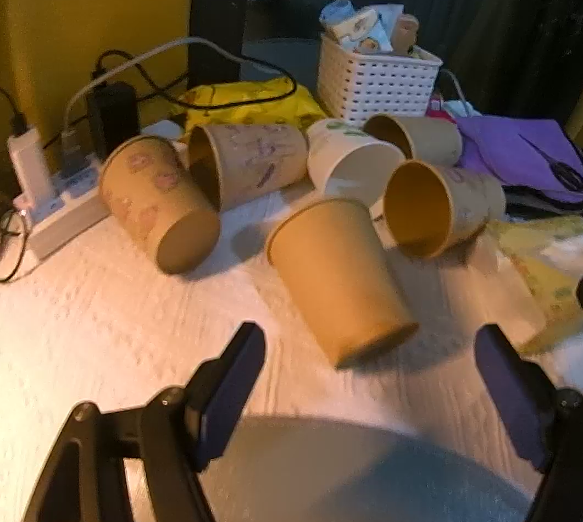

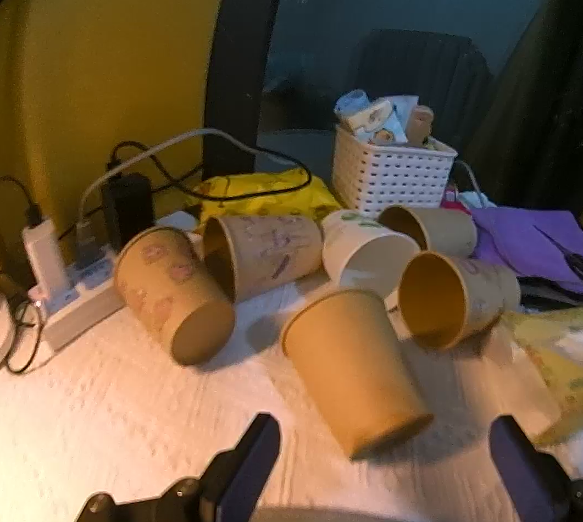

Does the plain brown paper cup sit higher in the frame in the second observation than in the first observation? No.
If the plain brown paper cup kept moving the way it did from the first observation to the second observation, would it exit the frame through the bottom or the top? The bottom.
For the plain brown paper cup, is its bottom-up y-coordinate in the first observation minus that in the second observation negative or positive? Positive.
